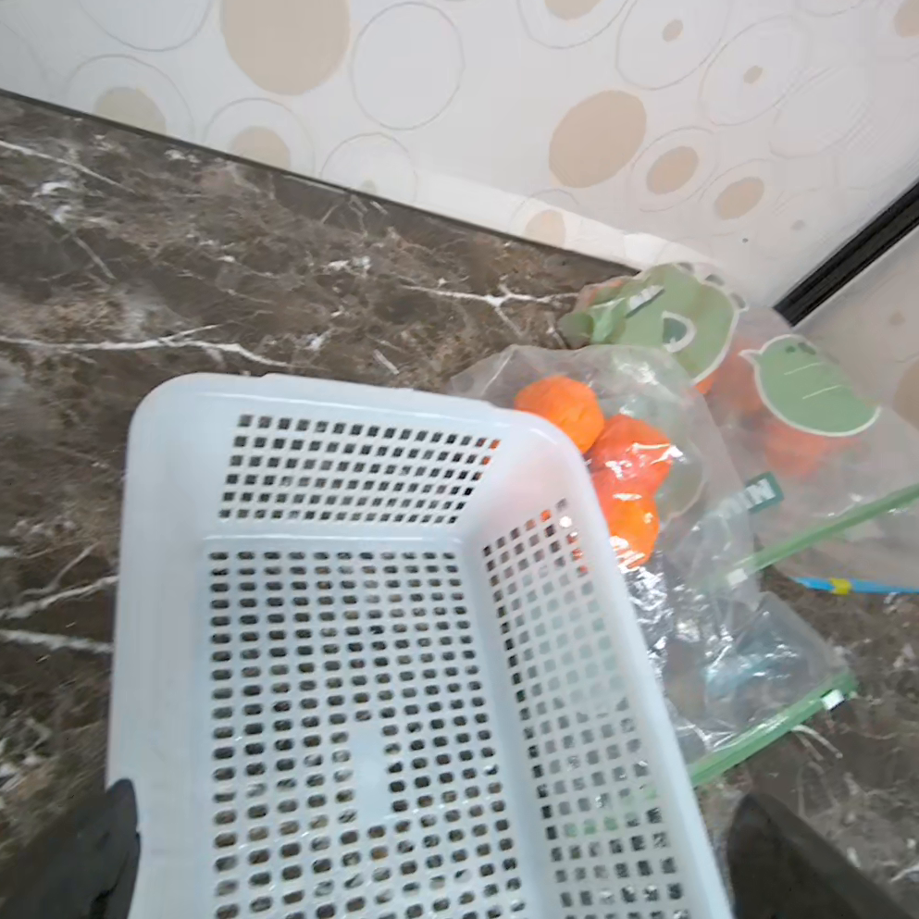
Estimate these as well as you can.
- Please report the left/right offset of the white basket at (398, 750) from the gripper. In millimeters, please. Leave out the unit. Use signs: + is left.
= +16
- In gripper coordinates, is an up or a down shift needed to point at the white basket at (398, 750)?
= down
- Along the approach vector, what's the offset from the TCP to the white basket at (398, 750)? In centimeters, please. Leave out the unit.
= 20
